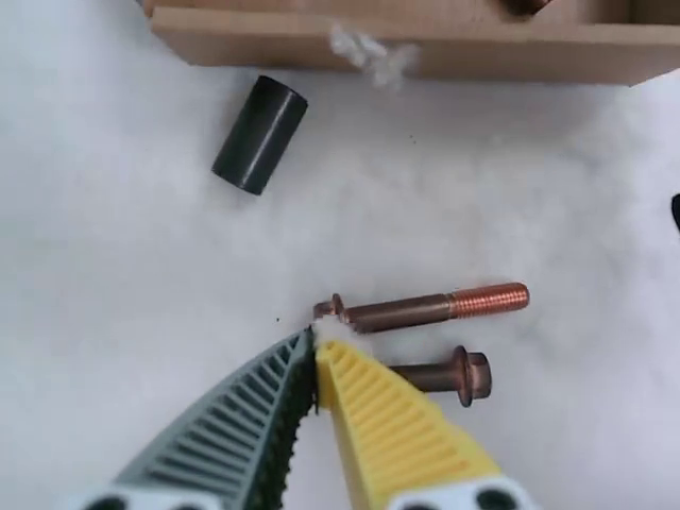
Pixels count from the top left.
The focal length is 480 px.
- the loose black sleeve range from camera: 0.156 meters
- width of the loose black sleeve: 0.019 meters
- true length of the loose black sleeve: 0.036 meters
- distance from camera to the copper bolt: 0.169 meters
